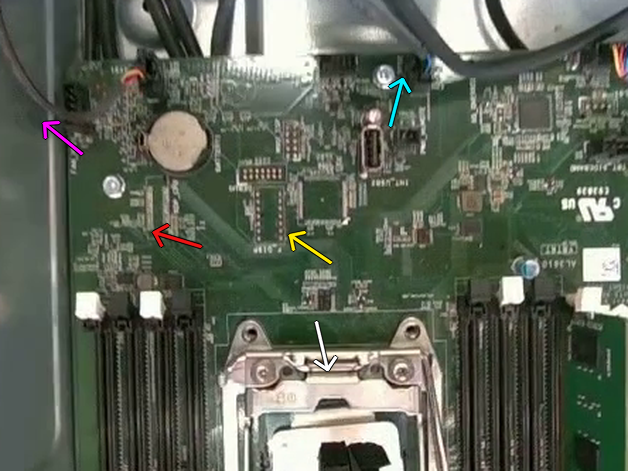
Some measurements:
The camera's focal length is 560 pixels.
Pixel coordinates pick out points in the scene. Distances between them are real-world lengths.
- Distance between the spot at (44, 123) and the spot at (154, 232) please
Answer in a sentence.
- Going straight from the spot at (44, 123) to the spot at (154, 232) covers 5.0 cm.
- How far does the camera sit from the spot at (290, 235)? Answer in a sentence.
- From the lens, the spot at (290, 235) is about 19.4 cm away.
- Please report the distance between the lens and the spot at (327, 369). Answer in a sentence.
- Looking through the camera, the spot at (327, 369) is about 18.8 cm away.
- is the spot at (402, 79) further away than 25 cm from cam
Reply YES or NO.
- NO
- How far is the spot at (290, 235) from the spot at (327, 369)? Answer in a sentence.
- The spot at (290, 235) and the spot at (327, 369) sit about 4.7 cm from each other.
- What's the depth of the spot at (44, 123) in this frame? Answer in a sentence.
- The spot at (44, 123) has a depth from the camera of 18.6 cm.
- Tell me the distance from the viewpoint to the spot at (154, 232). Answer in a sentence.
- The z-distance from the camera to the spot at (154, 232) is 19.5 cm.
